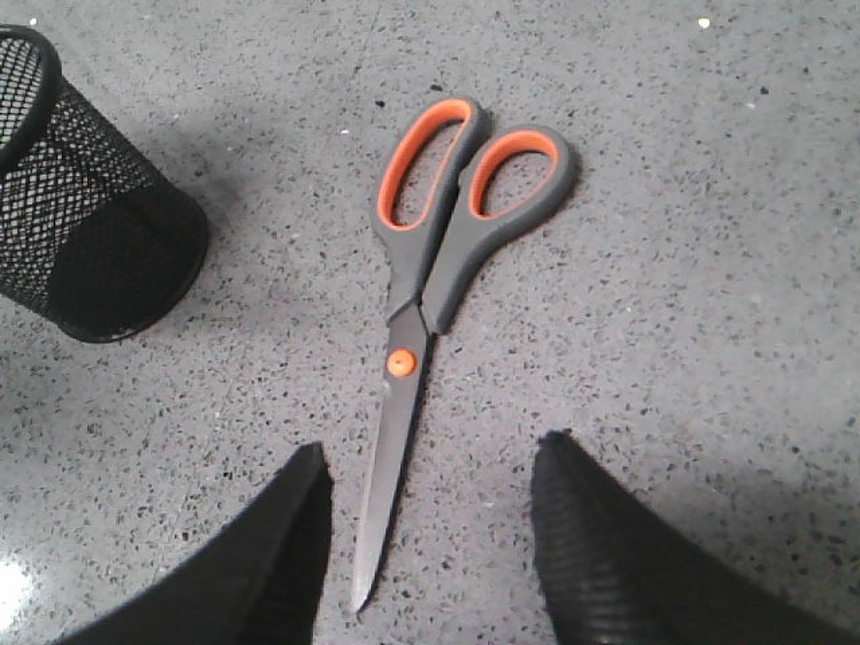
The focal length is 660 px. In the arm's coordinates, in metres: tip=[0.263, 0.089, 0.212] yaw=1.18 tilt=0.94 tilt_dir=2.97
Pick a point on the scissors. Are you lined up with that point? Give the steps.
Scissors: at (437, 251)
Going straight down, the gripper lands at: (534, 575)
Error right in the image ≈ -0.022 m
Error up in the image ≈ 0.117 m
Image right, in the arm's axes = (cos(yaw), sin(yaw)) = (cos(1.18), sin(1.18)) = (0.381, 0.925)
Image up, in the arm's axes = (-sin(yaw), cos(yaw)) = (-0.925, 0.381)
Move = error right * image right + error up * image up = -0.022 * (0.381, 0.925) + 0.117 * (-0.925, 0.381) = (-0.117, 0.024) m
New position = tip + move = (0.263, 0.089) + (-0.117, 0.024) = (0.146, 0.113) m
Distance to move = sqrt((-0.117)^2 + 0.024^2) = 0.119 m
Lined up (within 0.02 m)? 0.119 >= 0.02, so no
